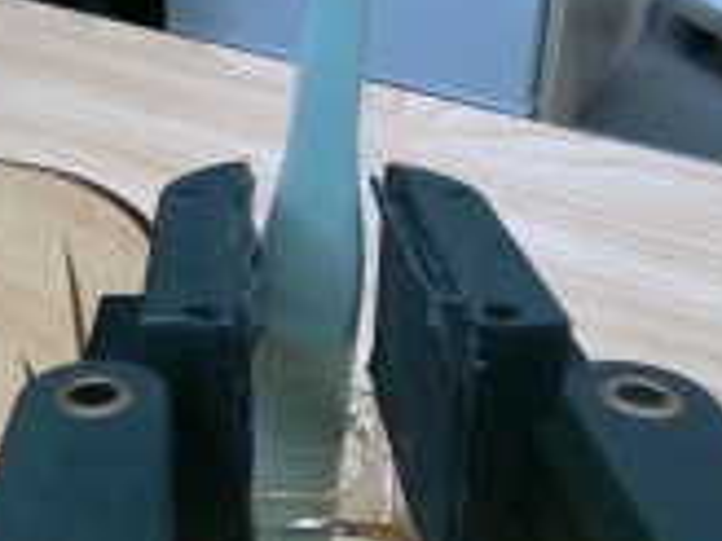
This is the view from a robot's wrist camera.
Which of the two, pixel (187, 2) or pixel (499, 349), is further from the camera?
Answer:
pixel (187, 2)
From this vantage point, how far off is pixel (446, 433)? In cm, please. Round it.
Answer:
8 cm
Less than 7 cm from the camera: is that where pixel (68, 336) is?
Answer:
no
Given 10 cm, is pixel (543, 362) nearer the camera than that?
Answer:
yes
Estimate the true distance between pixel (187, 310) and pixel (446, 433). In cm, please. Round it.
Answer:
2 cm
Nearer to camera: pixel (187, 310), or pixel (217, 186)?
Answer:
pixel (187, 310)
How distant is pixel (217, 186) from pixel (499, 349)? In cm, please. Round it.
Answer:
4 cm
